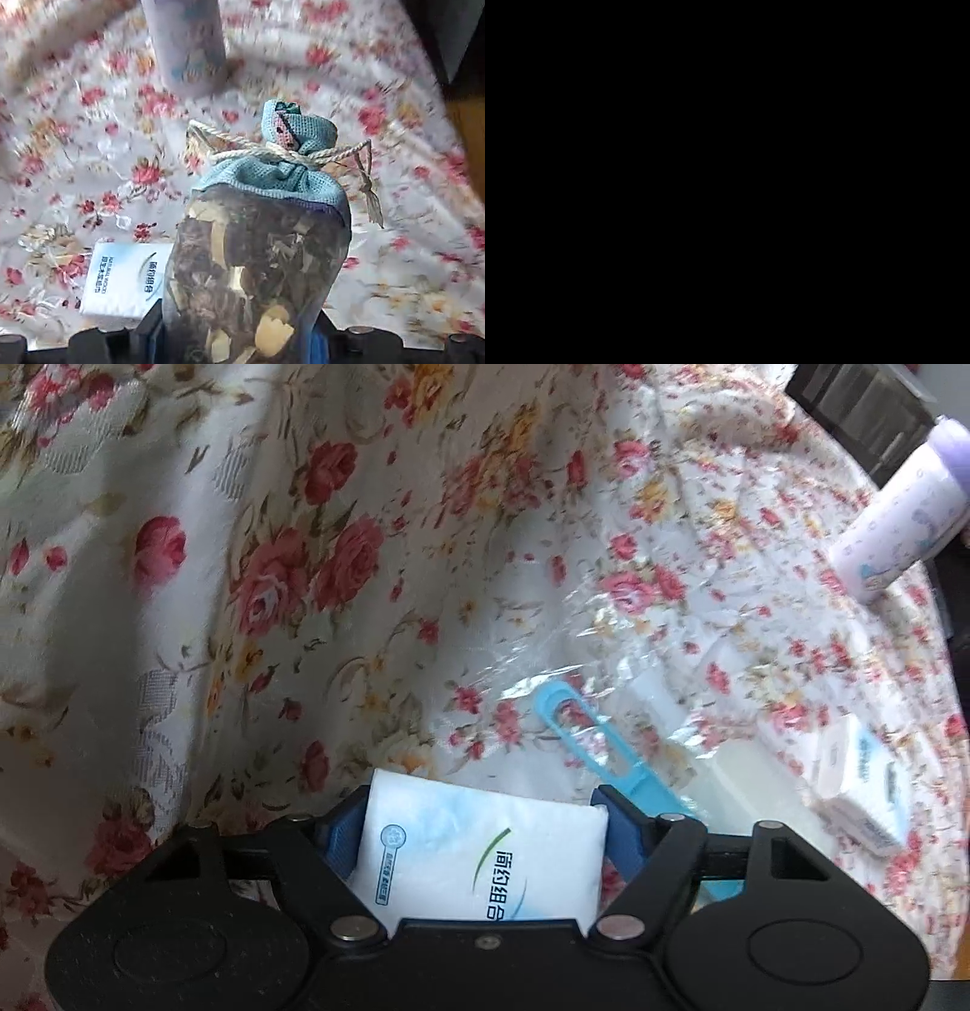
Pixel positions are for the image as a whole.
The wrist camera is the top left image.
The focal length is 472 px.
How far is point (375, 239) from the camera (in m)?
0.28
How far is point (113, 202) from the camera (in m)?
0.33
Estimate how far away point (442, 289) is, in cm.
26.1
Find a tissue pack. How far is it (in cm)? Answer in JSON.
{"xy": [126, 281], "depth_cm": 26.1}
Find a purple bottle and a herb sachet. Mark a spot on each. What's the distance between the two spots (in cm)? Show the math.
Purple bottle: pixel (179, 0), depth ≈ 32.3 cm
Herb sachet: pixel (257, 277), depth ≈ 10.9 cm
Gap in the image plane ≈ 16.9 cm
Depth gap = 32.3 - 10.9 = 21.4 cm
Straight-line distance = √(gap in the image plane² + depth gap²) = √(16.9² + 21.4²) = 27.3 cm
